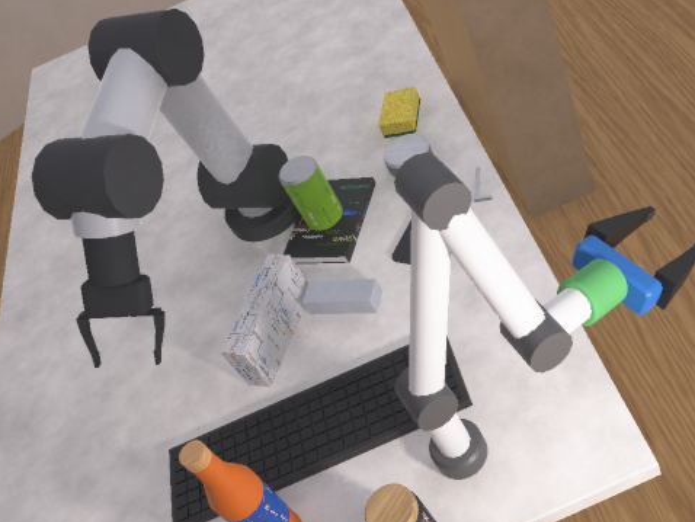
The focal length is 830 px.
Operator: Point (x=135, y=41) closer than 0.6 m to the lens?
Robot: No.
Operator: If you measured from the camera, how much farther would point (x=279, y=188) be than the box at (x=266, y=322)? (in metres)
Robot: 0.19
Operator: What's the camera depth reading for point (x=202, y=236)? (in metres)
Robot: 1.56
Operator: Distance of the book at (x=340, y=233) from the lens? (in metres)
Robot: 1.40
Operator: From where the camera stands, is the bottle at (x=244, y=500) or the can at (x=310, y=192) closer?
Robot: bottle
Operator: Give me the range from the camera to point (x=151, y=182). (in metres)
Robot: 1.14
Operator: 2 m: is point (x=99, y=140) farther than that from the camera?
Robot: No.
